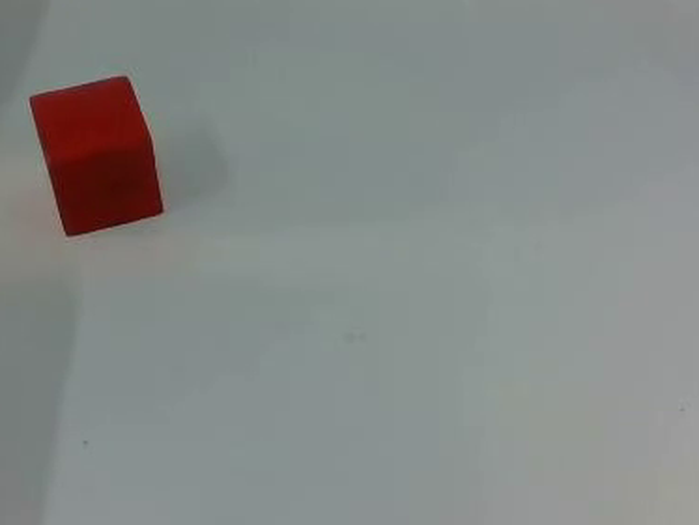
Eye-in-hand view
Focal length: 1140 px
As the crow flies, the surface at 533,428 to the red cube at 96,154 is 22.5 centimeters.
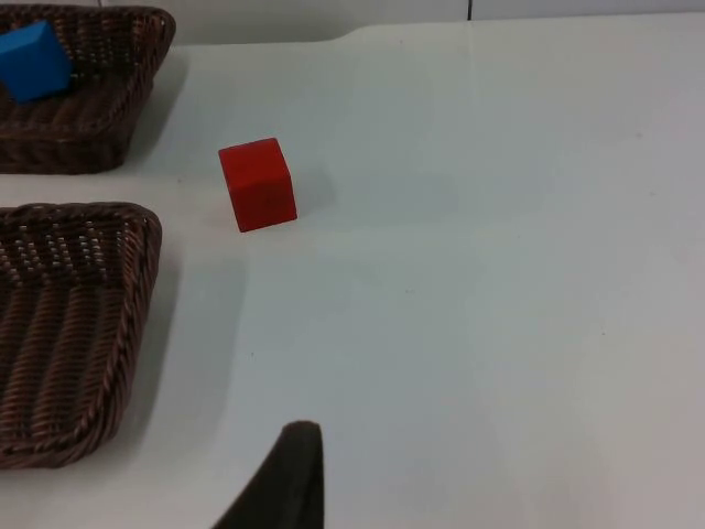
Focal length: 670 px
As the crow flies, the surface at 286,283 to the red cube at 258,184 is 7.9 centimeters.
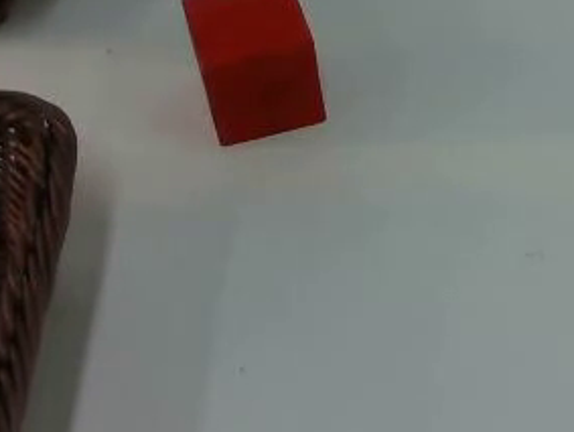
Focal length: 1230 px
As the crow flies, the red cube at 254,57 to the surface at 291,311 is 10.9 centimeters.
